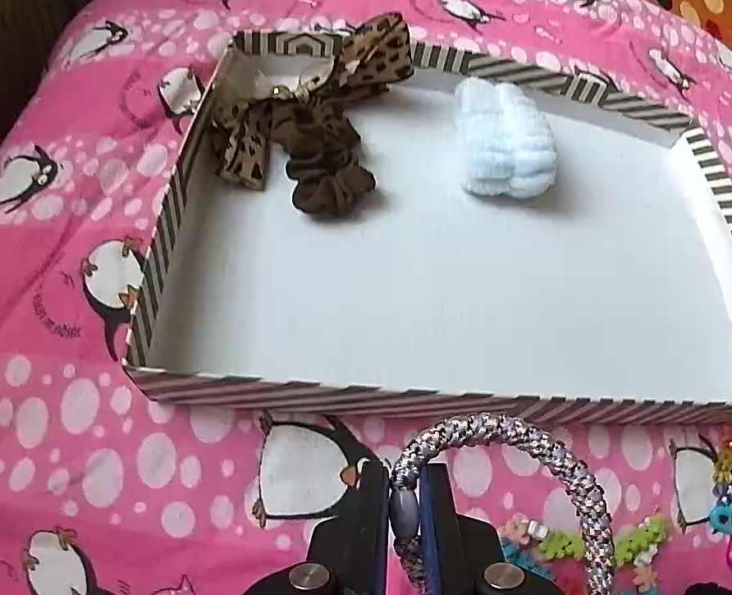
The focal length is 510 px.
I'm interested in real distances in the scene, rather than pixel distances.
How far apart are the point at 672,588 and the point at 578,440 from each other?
88 mm

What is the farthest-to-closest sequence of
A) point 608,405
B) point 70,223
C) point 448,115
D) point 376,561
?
point 448,115 > point 70,223 > point 608,405 > point 376,561

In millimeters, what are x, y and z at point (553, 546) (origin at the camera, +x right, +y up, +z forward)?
(76, -100, 178)

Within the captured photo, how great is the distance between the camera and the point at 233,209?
0.247 m

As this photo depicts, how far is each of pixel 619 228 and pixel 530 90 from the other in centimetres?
11.1

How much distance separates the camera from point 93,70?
0.285 metres

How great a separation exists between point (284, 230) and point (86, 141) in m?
0.140

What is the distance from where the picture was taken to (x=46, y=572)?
15.2 cm

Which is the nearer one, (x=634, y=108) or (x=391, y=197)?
(x=391, y=197)

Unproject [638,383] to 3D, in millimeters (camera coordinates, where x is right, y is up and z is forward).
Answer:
(136, -40, 225)

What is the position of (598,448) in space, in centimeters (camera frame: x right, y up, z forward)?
(10.5, -6.7, 20.5)

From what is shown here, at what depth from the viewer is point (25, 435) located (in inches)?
7.00

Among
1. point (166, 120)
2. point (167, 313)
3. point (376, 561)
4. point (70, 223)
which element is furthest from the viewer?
point (166, 120)

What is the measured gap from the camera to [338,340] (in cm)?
21.8

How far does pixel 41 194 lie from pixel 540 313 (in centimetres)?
27.2

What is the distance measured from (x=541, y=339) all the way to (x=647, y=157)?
196mm

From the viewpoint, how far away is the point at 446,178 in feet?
0.902

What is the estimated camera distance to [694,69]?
1.219 feet

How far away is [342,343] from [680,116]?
11.75 inches

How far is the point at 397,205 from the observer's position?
0.261 meters

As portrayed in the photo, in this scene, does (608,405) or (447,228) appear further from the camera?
(447,228)

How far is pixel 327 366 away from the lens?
0.212m

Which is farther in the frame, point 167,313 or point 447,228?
point 447,228
